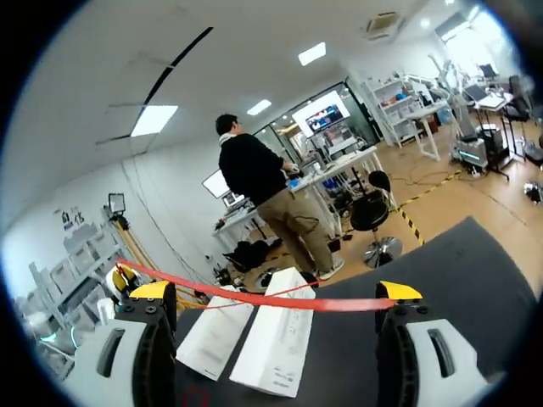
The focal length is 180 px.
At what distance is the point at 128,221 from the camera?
6.276ft

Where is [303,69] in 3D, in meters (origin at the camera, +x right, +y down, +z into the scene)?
(0.600, -3.037, 3.051)

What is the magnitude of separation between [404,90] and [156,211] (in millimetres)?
5629

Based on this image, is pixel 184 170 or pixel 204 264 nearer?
pixel 204 264

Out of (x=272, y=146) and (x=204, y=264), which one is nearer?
(x=204, y=264)

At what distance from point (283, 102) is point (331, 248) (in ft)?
14.889

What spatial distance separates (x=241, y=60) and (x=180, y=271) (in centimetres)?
324.9

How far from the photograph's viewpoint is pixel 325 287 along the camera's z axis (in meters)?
0.414

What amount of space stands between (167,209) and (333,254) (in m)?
2.610

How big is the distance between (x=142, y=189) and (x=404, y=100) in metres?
5.523

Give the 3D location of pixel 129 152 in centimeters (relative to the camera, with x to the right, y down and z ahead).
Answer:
(-245.4, -93.0, 213.5)

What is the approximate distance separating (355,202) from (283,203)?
150.3cm

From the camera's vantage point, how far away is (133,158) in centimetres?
229.7

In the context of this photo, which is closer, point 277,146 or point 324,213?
point 324,213

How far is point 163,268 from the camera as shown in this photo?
82.94 inches

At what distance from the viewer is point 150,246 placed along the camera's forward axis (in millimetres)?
2087

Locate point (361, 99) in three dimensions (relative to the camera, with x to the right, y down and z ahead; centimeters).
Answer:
(263.6, -332.6, 430.5)

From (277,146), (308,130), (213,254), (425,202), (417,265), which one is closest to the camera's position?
(417,265)

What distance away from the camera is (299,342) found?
0.270 metres

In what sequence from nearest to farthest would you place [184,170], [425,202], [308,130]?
[425,202] < [308,130] < [184,170]

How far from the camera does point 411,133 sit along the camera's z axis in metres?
3.064

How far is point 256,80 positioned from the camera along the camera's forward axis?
2.685 meters

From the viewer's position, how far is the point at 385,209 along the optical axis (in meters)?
1.134
